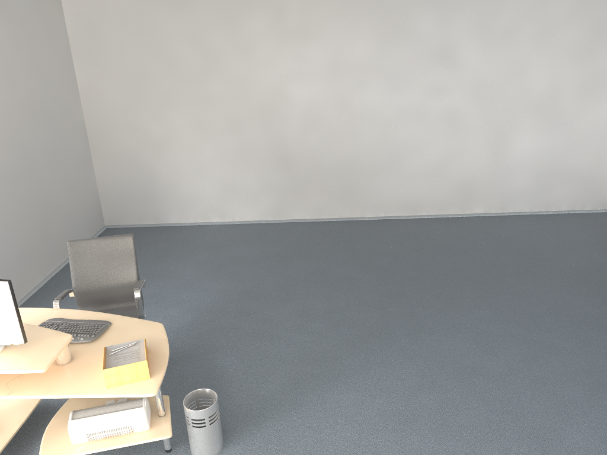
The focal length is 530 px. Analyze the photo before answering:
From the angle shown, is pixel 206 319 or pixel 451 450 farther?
pixel 206 319

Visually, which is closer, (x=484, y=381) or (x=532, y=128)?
(x=484, y=381)

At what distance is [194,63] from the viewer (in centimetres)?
653

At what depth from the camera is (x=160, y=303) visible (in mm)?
5186

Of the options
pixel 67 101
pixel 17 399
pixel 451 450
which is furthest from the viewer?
pixel 67 101

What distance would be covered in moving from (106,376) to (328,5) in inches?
199

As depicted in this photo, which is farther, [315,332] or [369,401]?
[315,332]

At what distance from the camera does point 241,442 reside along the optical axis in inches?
132

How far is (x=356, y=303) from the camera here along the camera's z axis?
4.98 meters

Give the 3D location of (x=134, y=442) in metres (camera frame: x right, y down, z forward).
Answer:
(-0.97, 1.24, 3.02)

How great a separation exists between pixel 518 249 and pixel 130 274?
425 cm

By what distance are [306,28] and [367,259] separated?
9.43ft

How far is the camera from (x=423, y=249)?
610 cm

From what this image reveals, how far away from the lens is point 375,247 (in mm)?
6226

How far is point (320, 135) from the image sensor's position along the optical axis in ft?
22.3

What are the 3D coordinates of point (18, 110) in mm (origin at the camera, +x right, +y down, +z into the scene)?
(-2929, -1201, 5394)

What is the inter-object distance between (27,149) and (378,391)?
4.36 m

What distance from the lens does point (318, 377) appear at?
13.0 ft

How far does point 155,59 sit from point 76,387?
4801mm

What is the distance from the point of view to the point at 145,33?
6433mm

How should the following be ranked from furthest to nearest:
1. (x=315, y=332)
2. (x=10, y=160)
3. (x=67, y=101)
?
1. (x=67, y=101)
2. (x=10, y=160)
3. (x=315, y=332)

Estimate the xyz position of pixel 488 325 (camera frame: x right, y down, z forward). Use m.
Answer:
(1.59, 0.84, 4.51)

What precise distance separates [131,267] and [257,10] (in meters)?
3.76
